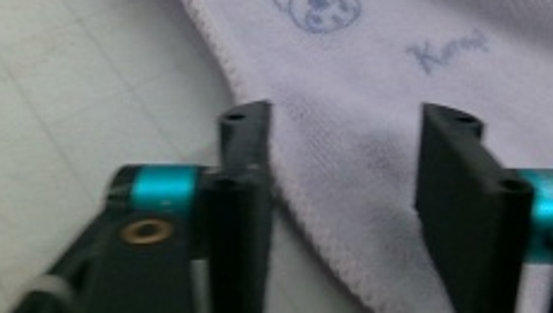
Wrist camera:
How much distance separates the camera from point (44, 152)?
10.9 cm

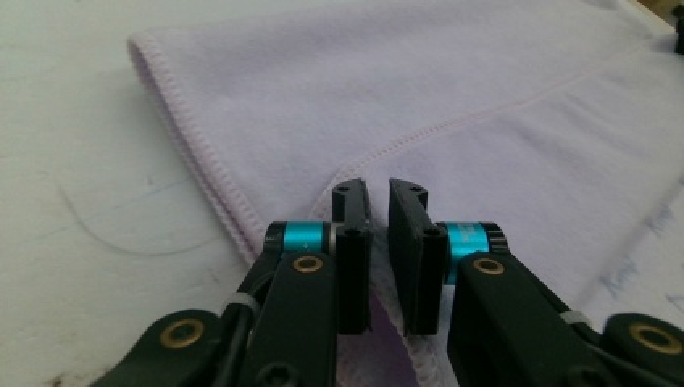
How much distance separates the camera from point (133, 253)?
10.3 cm

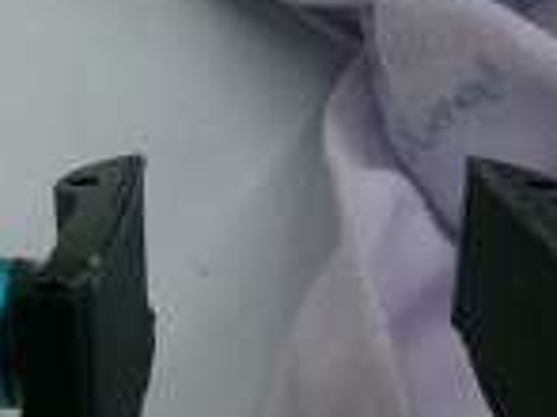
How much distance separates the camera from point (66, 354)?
7.2 cm

